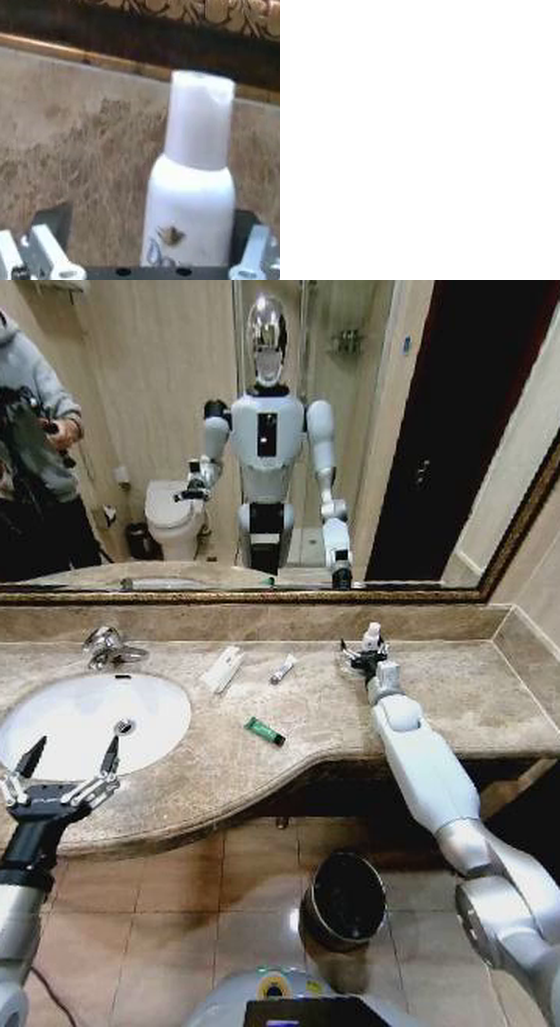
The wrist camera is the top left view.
hey which is further back, the surface at (132, 213) or the bottle at (193, 156)

The surface at (132, 213)

how far away is the surface at (33, 3) from the bottle at (193, 156)
A rough figure will do.

Approximately 15 centimeters

camera to the surface at (236, 53) distance pls
A rough figure will do.

Approximately 26 centimeters

the depth at the surface at (1, 43)? A rough figure will do.

Approximately 27 centimeters

